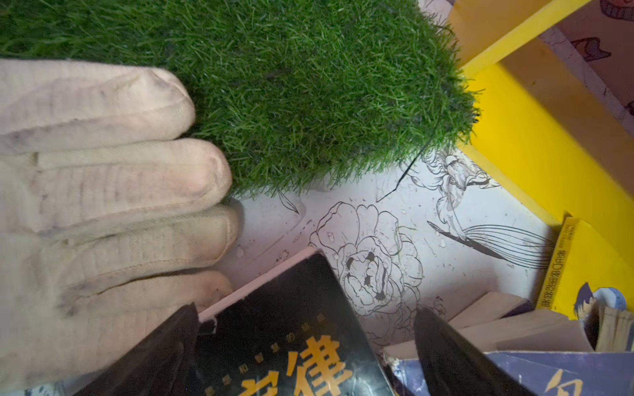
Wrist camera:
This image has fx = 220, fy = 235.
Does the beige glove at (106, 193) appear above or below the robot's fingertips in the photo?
Above.
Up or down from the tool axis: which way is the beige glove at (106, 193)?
Up.
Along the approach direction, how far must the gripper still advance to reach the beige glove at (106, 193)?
3.2 cm.
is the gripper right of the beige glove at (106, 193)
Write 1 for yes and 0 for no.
1
